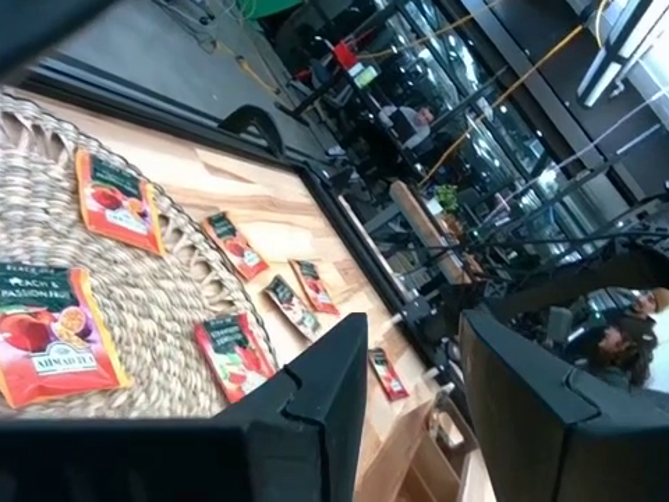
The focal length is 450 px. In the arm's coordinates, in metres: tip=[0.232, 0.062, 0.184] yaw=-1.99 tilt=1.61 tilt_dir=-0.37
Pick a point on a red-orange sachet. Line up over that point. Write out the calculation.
Red-orange sachet: at (49, 349)
Going straight down, the gripper lands: below the image
Offset right in the image ≈ -0.056 m
Offset up in the image ≈ 0.097 m
Image right, in the arm's axes = (cos(yaw), sin(yaw)) = (cos(-1.99), sin(-1.99)) = (-0.407, -0.913)
Image up, in the arm's axes = (-sin(yaw), cos(yaw)) = (0.913, -0.407)
Move = offset right × image right + offset up × image up = -0.056 × (-0.407, -0.913) + 0.097 × (0.913, -0.407) = (0.111, 0.012) m
Goal = tip + move = (0.232, 0.062) + (0.111, 0.012) = (0.343, 0.074) m
Length of the move = √(0.111² + 0.012²) = 0.112 m
Lined up already (within 0.02 m)? 0.112 ≥ 0.02, so no
